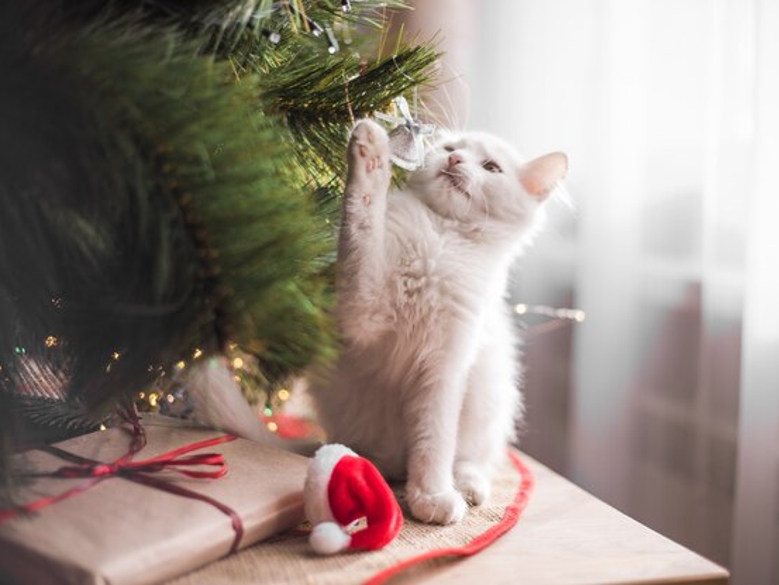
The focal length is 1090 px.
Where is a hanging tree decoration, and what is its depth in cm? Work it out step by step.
Location: (406, 137)
Edges: (396, 97), (414, 169)
Apparent size = √((414 − 396)² + (169 − 97)²) = 74 px
Physical size ≈ 5.0 cm
Distance from the camera = focal length × physical size ÷ apparent size = 1090 × 5.0 ÷ 74 = 73.6 cm
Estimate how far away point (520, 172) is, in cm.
81.7
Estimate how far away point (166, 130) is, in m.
0.523
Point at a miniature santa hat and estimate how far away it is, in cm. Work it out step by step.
Location: (348, 502)
Edges: (319, 448), (375, 549)
Apparent size = √((375 − 319)² + (549 − 448)²) = 115 px
Physical size ≈ 7.0 cm
Distance from the camera = focal length × physical size ÷ apparent size = 1090 × 7.0 ÷ 115 = 66.3 cm
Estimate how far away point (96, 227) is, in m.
0.536
